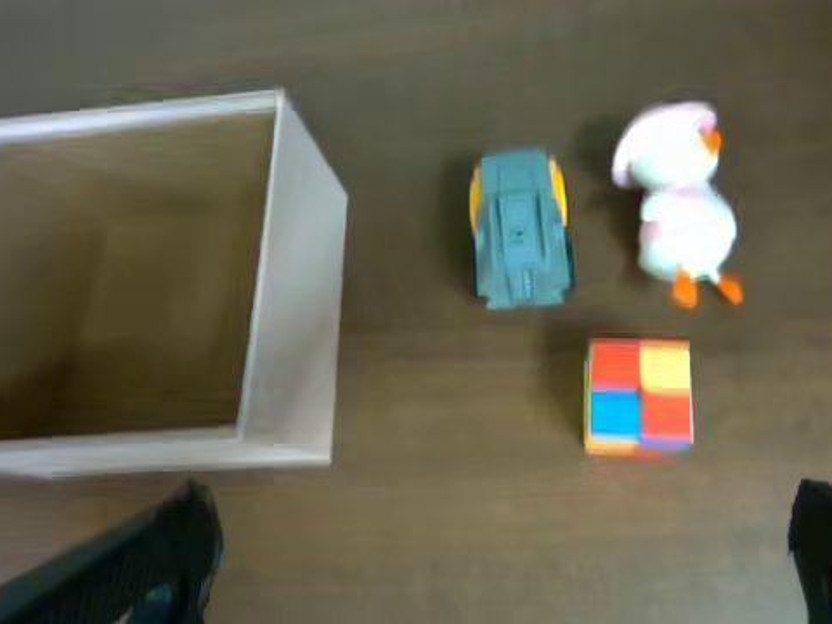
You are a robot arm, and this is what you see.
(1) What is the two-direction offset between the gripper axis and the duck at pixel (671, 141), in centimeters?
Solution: Go 10.3 cm right and 2.5 cm up.
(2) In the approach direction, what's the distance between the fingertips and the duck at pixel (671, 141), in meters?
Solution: About 0.265 m along the axis.
